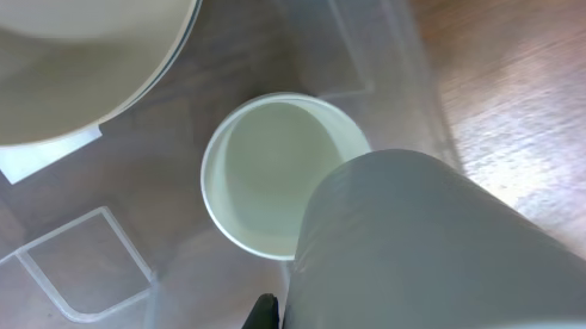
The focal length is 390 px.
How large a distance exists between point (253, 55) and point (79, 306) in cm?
22.8

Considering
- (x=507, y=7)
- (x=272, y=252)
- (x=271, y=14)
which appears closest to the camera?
(x=272, y=252)

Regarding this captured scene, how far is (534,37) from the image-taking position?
11.63 inches

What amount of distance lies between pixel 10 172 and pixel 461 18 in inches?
13.13

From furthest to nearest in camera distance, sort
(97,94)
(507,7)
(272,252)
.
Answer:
(507,7)
(97,94)
(272,252)

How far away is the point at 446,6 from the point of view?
28.0 cm

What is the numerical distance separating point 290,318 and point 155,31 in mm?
183

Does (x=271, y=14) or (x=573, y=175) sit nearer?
(x=271, y=14)

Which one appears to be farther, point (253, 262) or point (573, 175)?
point (573, 175)

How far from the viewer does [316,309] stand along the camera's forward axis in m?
0.073

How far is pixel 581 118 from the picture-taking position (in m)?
0.317

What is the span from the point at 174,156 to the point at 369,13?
6.65 inches

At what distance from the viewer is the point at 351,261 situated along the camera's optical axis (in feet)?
0.266

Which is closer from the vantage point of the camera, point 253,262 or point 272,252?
point 272,252

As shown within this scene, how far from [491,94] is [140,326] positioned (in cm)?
32.7

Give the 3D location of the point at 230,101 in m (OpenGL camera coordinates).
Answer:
(-0.043, 0.043, -0.271)

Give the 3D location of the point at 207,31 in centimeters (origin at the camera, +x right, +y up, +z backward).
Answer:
(-5.7, 8.8, -25.8)

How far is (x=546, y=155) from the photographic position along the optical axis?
32.0 cm

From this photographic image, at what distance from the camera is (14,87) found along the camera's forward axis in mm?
215

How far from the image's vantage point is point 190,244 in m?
0.289

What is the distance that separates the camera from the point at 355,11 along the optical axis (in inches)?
10.67

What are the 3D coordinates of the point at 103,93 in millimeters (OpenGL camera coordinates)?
(-101, 38, -206)
